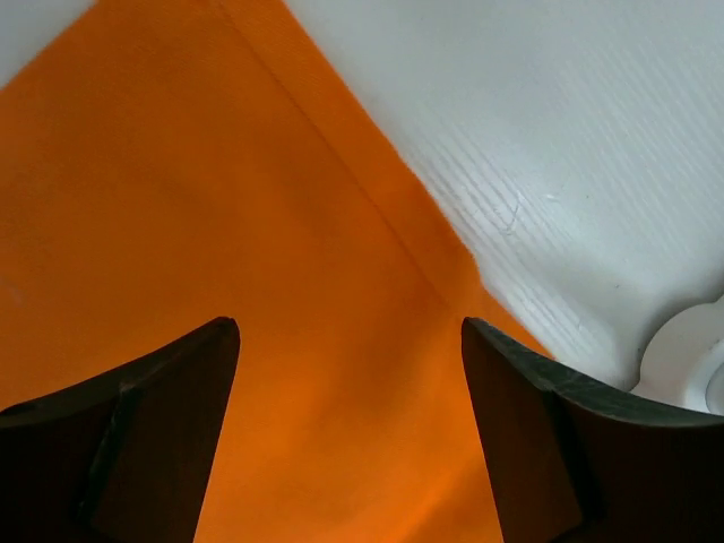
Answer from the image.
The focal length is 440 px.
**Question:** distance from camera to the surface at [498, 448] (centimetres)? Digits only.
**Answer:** 10.9

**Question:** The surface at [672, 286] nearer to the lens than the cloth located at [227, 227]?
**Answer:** No

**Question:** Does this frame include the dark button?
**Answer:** No

